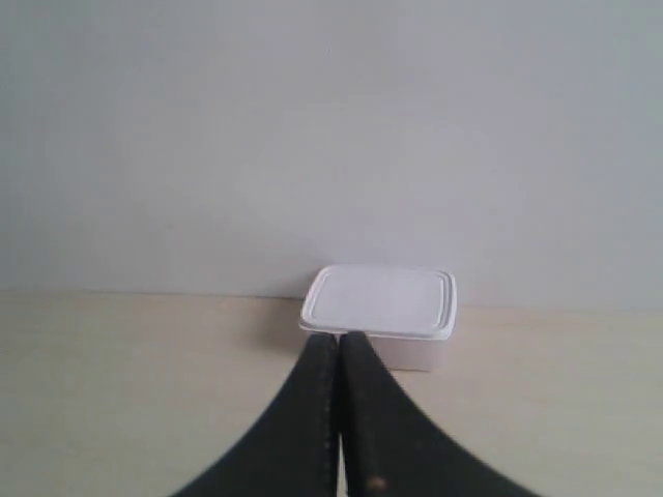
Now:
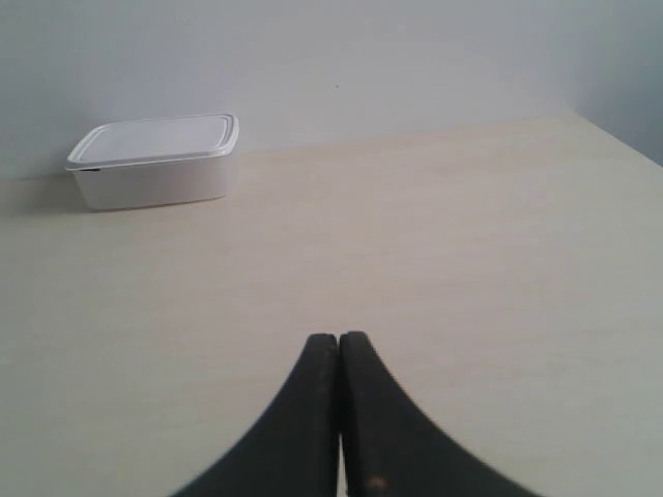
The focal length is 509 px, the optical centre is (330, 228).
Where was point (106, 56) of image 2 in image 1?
[344, 217]
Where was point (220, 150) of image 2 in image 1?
[440, 333]
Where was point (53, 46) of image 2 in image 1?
[301, 205]
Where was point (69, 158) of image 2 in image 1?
[302, 314]
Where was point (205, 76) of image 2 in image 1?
[431, 239]
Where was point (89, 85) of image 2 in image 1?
[325, 236]
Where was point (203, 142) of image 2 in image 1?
[423, 316]
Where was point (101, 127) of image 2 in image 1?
[328, 271]
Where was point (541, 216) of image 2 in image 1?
out of view
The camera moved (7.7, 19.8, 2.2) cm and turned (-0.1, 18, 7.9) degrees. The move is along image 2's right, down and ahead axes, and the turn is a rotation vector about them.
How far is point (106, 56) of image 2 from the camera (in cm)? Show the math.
Match in image 1: (344, 217)
Lens distortion: small
With the camera's turn undone = (344, 217) rotated by (0.1, -18, -7.9) degrees = (179, 225)
Shift in y = 225 - 56 = 169 px
Pixels from centre = 225 - 228 = -3 px
Depth = (focal length * move down - pixels from centre * move ahead) / shift = (509 * 19.8 - (-3) * 2.2) / 169 = (10078.2 - (-6.6)) / 169 = 10084.8 / 169 = 59.7 cm
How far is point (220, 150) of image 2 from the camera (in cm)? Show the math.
Match in image 1: (440, 333)
Lens distortion: small
With the camera's turn undone = (440, 333) rotated by (0.1, -18, -7.9) degrees = (292, 325)
Shift in y = 325 - 150 = 175 px
Pixels from centre = 325 - 228 = 97 px
Depth = (focal length * move down - pixels from centre * move ahead) / shift = (509 * 19.8 - 97 * 2.2) / 175 = (10078.2 - 213.4) / 175 = 9864.8 / 175 = 56.4 cm
